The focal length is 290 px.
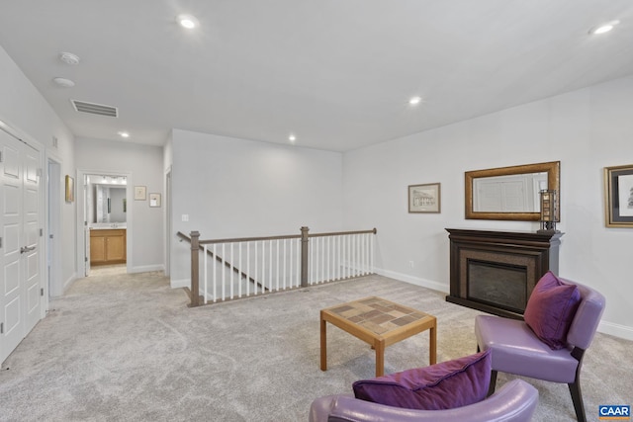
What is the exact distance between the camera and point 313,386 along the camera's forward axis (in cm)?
222

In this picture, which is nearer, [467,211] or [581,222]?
[581,222]

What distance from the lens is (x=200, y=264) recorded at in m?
5.03

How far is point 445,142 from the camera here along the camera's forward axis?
4.71 metres

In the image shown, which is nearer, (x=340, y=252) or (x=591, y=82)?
(x=591, y=82)

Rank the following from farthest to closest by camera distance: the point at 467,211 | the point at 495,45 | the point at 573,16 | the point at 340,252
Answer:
1. the point at 340,252
2. the point at 467,211
3. the point at 495,45
4. the point at 573,16

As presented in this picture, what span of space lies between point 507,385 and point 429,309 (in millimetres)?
3191

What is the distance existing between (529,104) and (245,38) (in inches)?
139

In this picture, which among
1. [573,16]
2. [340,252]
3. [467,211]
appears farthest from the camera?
[340,252]

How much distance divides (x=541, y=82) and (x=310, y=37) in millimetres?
2569

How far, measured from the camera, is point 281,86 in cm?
326

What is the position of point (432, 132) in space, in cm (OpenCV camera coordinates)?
(193, -130, 489)

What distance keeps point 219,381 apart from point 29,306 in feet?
8.04

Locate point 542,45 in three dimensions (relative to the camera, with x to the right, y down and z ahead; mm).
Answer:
(1875, -1370, 2441)

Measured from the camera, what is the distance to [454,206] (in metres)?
4.59

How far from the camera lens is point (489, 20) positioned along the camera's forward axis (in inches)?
83.7

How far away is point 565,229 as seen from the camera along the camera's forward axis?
345cm

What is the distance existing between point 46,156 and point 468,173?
5694 millimetres

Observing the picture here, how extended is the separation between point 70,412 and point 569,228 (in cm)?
492

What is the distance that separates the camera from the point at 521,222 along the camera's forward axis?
3820mm

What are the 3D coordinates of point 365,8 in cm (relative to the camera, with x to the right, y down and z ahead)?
(33, -138, 201)

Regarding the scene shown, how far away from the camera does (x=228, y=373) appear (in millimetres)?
2404
